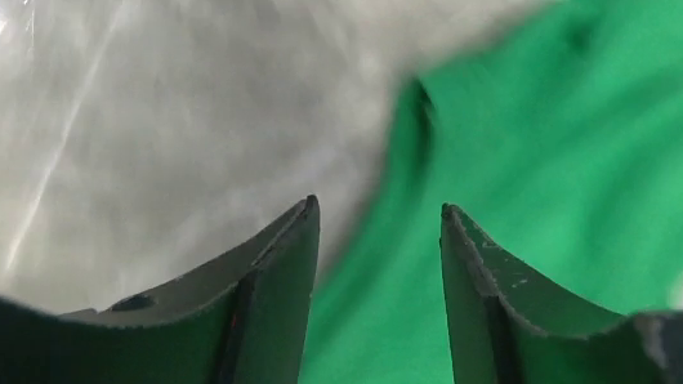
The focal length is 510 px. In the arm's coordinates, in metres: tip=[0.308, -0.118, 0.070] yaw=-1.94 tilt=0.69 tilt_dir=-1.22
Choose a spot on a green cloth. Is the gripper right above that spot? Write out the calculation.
Green cloth: at (608, 97)
Going straight down, the gripper lands at: (311, 148)
Offset right in the picture ≈ 0.146 m
Offset up in the picture ≈ 0.001 m
Picture right, in the arm's axes = (cos(yaw), sin(yaw)) = (cos(-1.94), sin(-1.94)) = (-0.361, -0.933)
Picture up, in the arm's axes = (-sin(yaw), cos(yaw)) = (0.933, -0.361)
Move = offset right · picture right + offset up · picture up = 0.146 · (-0.361, -0.933) + 0.001 · (0.933, -0.361) = (-0.052, -0.137) m
Goal = tip + move = (0.308, -0.118) + (-0.052, -0.137) = (0.256, -0.255) m
Distance to move = √((-0.052)² + (-0.137)²) = 0.147 m
Lined up (within 0.02 m)? 0.147 ≥ 0.02, so no
